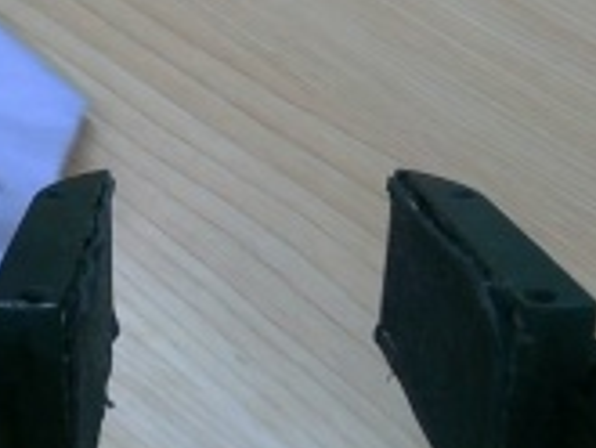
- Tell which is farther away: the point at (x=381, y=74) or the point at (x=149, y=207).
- Farther: the point at (x=381, y=74)
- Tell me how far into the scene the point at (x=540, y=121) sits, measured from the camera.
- Depth: 23.1 cm.
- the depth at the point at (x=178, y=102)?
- Somewhere near 22.5 cm.
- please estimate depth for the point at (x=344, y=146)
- It's roughly 22.1 cm from the lens.
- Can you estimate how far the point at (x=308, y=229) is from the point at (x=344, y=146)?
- Estimated: 2.9 cm.
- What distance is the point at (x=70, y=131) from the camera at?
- 20.4 cm.
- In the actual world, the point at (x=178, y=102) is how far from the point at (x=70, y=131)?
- About 3.5 cm, straight-line.
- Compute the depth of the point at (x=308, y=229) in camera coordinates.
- I'd say 20.6 cm.
